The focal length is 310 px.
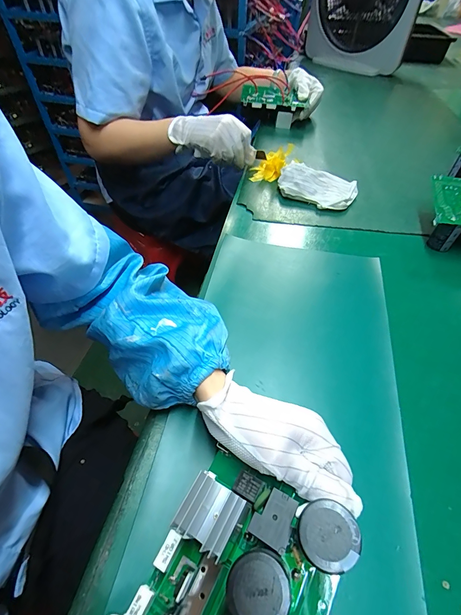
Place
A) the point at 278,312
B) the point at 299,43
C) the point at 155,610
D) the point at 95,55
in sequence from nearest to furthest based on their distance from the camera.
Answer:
1. the point at 155,610
2. the point at 278,312
3. the point at 95,55
4. the point at 299,43

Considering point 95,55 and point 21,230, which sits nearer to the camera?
point 21,230

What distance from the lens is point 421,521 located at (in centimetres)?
25.1

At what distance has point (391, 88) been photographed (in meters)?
1.109

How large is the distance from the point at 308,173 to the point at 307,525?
20.78 inches

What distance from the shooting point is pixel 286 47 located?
51.30 inches

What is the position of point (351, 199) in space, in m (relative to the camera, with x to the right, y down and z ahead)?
(0.211, -0.188, 0.540)

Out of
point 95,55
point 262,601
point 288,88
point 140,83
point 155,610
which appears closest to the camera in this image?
point 262,601

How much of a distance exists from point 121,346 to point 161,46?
0.567m

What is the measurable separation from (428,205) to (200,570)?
23.68 inches

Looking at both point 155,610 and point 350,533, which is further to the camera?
point 155,610

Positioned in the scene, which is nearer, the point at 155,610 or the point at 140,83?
the point at 155,610

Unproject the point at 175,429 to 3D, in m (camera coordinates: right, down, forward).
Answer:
(-0.050, 0.113, 0.290)

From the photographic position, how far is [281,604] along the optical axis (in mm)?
160

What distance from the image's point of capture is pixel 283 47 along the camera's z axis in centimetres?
131.1

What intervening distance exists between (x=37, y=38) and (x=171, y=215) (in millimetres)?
1036

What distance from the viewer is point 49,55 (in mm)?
1187

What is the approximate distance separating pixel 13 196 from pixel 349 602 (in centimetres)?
37.5

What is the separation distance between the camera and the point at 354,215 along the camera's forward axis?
21.05 inches

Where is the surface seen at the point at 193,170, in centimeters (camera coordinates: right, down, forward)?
(-9.2, -34.3, 78.0)

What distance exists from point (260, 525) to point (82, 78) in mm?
711

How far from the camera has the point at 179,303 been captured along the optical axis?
31.1 cm

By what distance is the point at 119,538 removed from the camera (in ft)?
0.784
